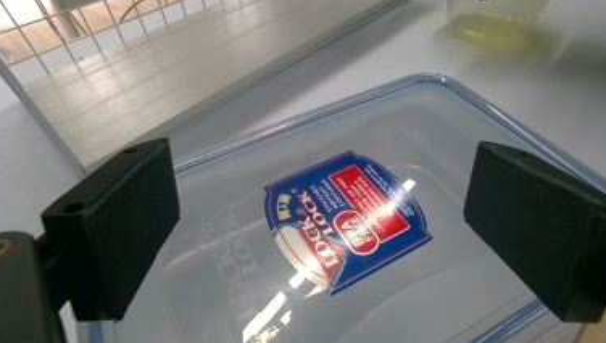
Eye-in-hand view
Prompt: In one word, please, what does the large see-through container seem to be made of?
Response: Plastic

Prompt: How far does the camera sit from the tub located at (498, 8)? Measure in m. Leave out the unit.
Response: 0.309

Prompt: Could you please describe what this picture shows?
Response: A clear container with a printed label lies on a pale surface between two dark gripper fingers, with a wire rack and another translucent container behind it.

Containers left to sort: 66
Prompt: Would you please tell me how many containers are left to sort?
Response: There are 66 containers left to sort.

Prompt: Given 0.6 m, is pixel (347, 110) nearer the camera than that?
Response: Yes.

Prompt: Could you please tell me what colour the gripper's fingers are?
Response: The gripper's fingers are black.

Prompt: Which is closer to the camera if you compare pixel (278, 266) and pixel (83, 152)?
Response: pixel (278, 266)

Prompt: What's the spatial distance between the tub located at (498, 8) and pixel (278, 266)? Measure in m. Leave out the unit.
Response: 0.296

